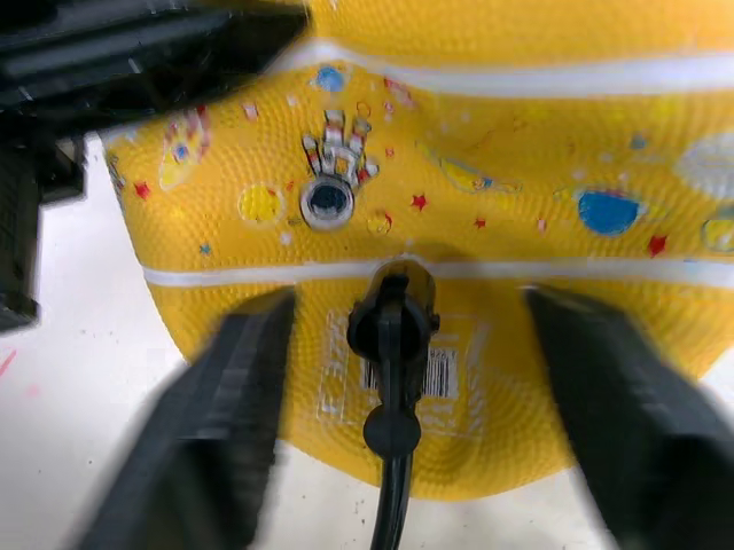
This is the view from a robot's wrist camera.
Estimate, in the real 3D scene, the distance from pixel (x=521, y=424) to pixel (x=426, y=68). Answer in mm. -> 84 millimeters
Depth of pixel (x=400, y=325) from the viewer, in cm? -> 9.3 centimeters
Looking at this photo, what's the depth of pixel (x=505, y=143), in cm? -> 9.7 centimeters
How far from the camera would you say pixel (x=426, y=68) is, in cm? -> 9.8 centimeters
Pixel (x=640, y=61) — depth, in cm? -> 7.5 centimeters
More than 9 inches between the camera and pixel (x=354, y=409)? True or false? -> False
